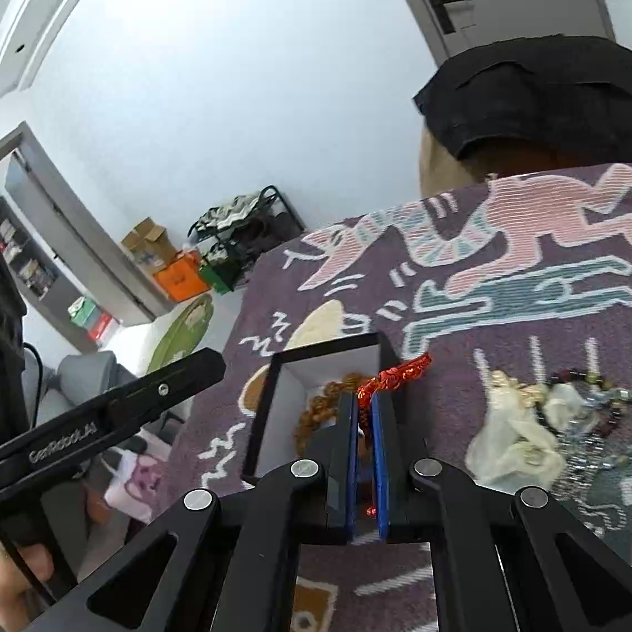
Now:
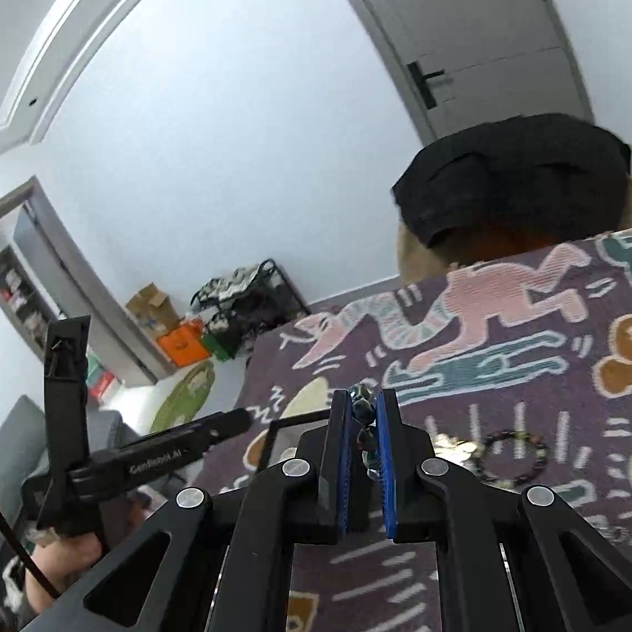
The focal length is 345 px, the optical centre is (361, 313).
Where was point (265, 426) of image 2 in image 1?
[265, 360]
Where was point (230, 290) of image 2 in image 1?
[230, 219]
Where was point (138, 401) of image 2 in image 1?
[136, 339]
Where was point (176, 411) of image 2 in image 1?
[173, 347]
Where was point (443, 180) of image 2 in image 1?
[475, 87]
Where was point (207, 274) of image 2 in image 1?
[206, 205]
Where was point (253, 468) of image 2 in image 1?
[251, 414]
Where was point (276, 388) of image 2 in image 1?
[279, 314]
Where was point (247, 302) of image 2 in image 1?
[247, 232]
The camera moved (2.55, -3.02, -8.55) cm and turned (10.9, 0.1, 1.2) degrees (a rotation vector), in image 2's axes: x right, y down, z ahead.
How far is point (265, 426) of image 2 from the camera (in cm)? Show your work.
Same point in image 1: (265, 360)
Lens distortion: too large to triangulate
Estimated depth ≈ 44.8 cm
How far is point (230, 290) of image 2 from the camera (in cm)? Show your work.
Same point in image 1: (230, 219)
Lens distortion: too large to triangulate
Estimated depth ≈ 186.5 cm
